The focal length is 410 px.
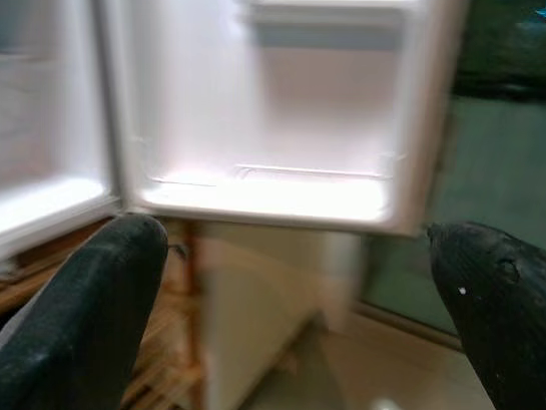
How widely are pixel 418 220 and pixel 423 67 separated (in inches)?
6.69

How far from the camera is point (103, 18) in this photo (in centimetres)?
44.8

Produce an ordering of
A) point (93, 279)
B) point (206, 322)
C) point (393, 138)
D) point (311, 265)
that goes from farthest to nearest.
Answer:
1. point (311, 265)
2. point (206, 322)
3. point (393, 138)
4. point (93, 279)

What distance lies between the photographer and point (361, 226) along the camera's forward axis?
1.541 ft

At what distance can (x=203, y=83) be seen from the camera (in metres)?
0.47

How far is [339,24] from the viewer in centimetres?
40.7

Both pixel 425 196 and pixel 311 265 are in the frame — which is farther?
pixel 311 265

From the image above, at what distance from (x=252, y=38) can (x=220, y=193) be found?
0.18 metres

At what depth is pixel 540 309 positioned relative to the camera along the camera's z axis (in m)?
0.07

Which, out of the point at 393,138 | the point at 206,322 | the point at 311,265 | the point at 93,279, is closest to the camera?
the point at 93,279

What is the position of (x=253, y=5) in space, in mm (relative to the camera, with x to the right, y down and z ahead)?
(-20, -210, 420)

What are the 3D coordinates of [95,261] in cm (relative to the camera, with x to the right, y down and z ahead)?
(-3.1, 1.0, 7.0)

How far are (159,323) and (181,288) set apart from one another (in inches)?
3.76

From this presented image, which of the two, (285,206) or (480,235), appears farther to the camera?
(285,206)

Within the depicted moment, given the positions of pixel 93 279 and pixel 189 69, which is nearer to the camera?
pixel 93 279

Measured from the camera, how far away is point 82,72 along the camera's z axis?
49.9 centimetres

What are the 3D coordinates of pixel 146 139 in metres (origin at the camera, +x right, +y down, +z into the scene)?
(-0.155, -0.080, 0.491)

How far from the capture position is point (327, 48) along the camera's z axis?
423 millimetres

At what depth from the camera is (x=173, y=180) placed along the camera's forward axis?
0.51 m

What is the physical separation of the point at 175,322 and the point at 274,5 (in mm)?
544

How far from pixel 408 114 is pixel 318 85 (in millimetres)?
101

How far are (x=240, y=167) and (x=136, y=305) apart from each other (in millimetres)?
427

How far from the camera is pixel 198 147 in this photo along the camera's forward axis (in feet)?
1.66
